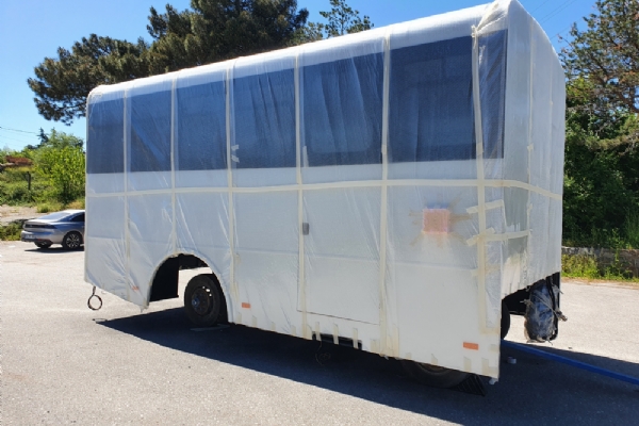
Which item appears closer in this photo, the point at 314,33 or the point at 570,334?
the point at 570,334

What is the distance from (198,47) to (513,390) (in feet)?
61.0

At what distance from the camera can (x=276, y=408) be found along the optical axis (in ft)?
14.5

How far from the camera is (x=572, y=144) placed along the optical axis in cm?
1290

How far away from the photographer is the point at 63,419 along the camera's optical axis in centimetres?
413

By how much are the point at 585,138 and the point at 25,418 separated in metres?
13.1

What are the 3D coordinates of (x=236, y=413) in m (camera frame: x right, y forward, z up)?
(-0.71, 4.29, -1.74)

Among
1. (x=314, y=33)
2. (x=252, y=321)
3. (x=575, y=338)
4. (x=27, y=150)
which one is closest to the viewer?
(x=252, y=321)

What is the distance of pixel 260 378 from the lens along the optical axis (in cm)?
519

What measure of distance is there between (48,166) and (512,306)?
109 feet

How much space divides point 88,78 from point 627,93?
2408cm

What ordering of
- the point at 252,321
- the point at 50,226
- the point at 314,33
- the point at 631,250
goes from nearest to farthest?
the point at 252,321, the point at 631,250, the point at 50,226, the point at 314,33

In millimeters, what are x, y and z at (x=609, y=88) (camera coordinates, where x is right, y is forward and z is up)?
(7428, 12711, 3176)

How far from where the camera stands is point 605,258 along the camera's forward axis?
1192cm

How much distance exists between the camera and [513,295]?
19.3 feet

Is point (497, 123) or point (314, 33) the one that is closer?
point (497, 123)

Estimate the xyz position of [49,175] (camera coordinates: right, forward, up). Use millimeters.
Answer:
(-16886, 31062, 2365)

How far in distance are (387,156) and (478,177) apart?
0.89 meters

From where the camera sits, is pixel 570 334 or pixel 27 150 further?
pixel 27 150

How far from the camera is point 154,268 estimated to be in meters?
6.65

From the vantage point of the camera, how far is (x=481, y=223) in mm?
4133

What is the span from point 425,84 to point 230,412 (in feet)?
11.1

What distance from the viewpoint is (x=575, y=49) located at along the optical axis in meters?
13.2
